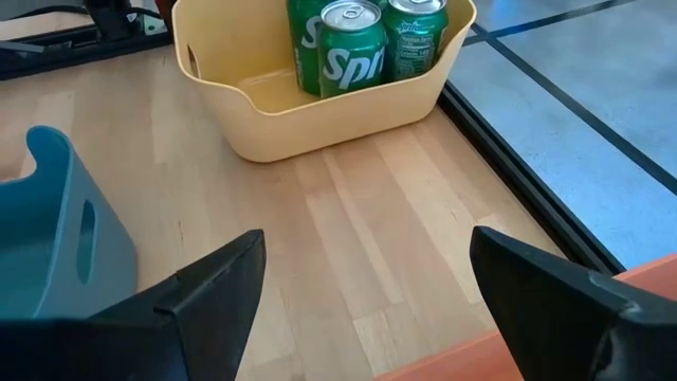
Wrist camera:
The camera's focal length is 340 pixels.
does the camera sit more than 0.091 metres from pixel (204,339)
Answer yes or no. No.
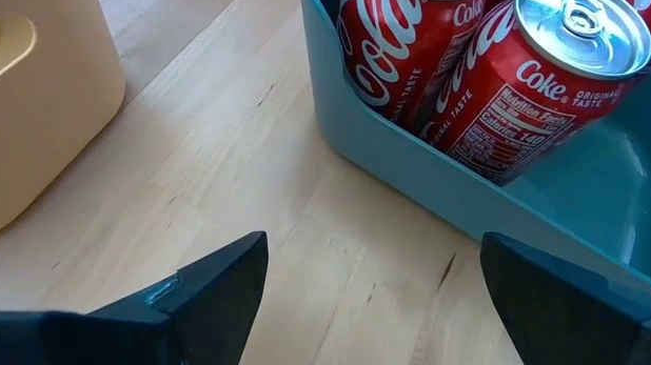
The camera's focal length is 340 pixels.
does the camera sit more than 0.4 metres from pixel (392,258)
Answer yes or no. No.
